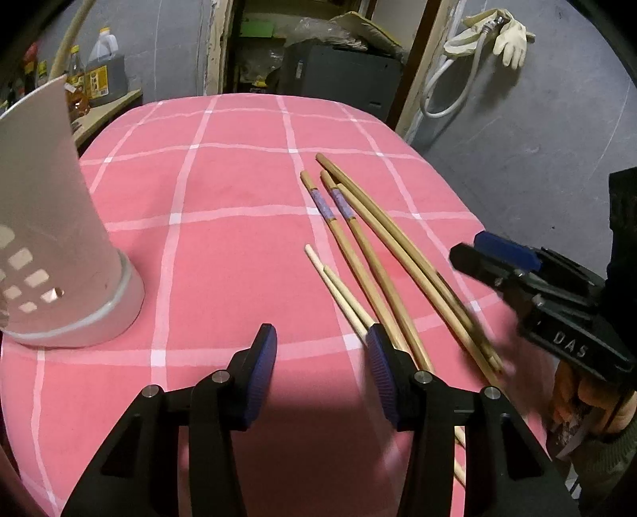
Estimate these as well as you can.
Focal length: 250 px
deeper object, the surface at (x=407, y=307) vs the surface at (x=447, y=399)	the surface at (x=407, y=307)
range the surface at (x=268, y=84) to the surface at (x=412, y=78)	1.096 metres
the surface at (x=257, y=232) camera depth	0.165 metres
